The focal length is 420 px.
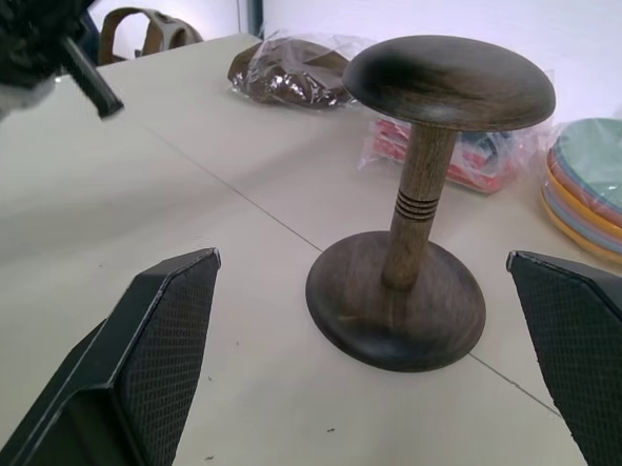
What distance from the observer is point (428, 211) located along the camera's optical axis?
0.294m

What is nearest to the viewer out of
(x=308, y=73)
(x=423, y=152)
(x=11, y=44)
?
(x=11, y=44)

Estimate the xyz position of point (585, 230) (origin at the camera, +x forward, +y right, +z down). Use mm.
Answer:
(400, 264, -2)

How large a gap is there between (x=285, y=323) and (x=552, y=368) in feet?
0.897

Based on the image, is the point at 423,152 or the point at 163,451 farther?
the point at 423,152

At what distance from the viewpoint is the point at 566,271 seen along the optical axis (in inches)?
3.14

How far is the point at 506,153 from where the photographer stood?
49.2 centimetres

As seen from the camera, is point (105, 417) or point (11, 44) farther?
point (11, 44)

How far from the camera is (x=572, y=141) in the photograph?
45.7cm

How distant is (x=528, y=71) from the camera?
0.227 m

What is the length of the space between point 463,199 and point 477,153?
0.178 ft

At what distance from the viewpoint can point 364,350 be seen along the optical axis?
31.6 cm

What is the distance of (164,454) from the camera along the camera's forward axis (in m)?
0.068

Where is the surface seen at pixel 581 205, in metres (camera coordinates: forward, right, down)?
(0.403, 0.262, -0.027)

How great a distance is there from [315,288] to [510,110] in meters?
0.216

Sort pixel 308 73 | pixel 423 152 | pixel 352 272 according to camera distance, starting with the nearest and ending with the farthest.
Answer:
pixel 423 152 → pixel 352 272 → pixel 308 73

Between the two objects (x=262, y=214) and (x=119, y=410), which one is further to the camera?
(x=262, y=214)

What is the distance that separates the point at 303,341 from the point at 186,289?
10.35 inches

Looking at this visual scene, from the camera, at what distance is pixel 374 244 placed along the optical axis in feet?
1.330

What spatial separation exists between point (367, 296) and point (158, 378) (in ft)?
0.975

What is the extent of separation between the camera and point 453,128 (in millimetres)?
207

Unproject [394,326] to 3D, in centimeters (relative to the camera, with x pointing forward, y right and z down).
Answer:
(32.9, 6.5, 7.4)
